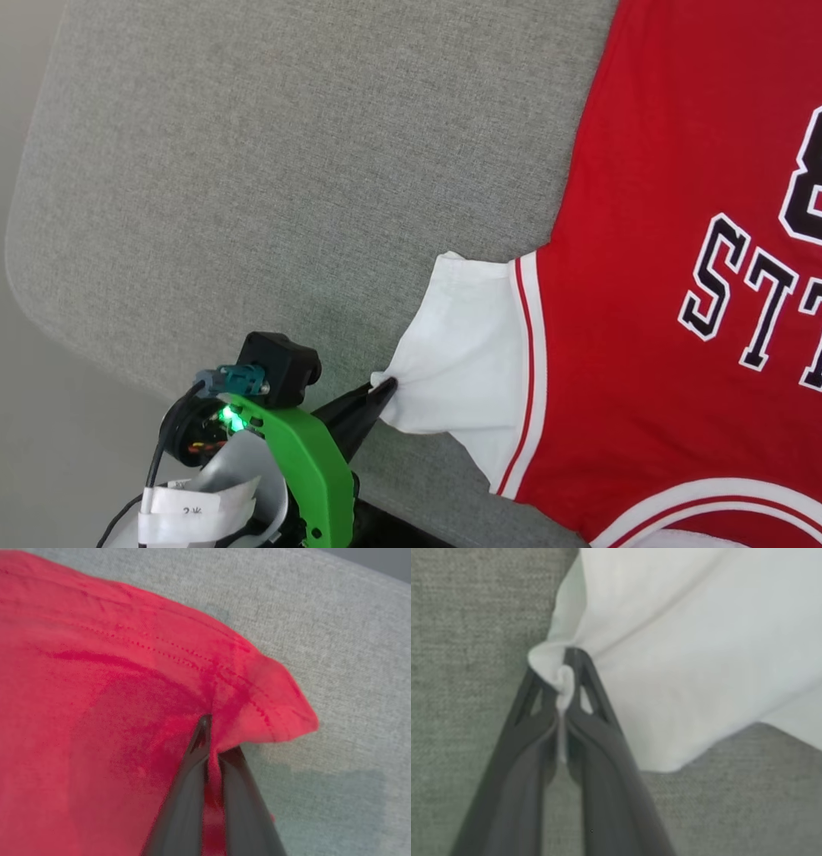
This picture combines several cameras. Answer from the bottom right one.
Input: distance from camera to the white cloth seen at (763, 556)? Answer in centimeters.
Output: 11.1 cm
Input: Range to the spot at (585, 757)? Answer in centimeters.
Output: 7.8 cm
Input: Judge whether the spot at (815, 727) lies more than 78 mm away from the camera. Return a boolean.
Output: True
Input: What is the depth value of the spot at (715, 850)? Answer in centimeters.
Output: 14.7 cm
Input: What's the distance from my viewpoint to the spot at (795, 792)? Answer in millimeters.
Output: 149 mm
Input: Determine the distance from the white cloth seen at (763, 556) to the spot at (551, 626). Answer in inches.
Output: 2.4 in
